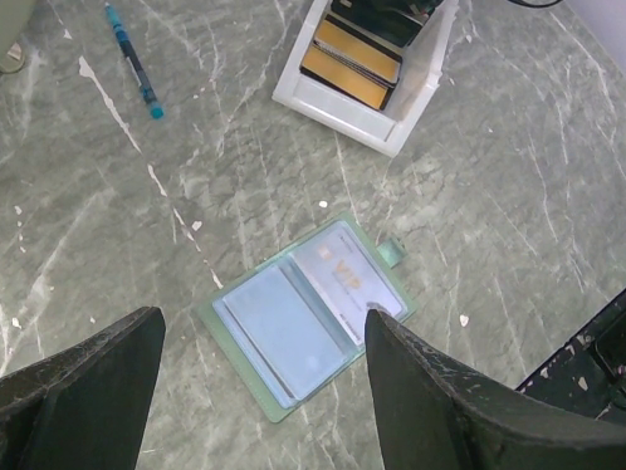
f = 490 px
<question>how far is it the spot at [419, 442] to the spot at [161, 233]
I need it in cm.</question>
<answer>30.9 cm</answer>
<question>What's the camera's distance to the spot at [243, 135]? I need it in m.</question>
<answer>0.431 m</answer>
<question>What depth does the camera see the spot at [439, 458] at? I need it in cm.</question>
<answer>8.7 cm</answer>
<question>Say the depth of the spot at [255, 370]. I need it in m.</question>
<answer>0.354 m</answer>
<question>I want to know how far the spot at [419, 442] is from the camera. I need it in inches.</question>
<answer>4.0 in</answer>
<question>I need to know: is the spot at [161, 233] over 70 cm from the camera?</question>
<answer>Nope</answer>
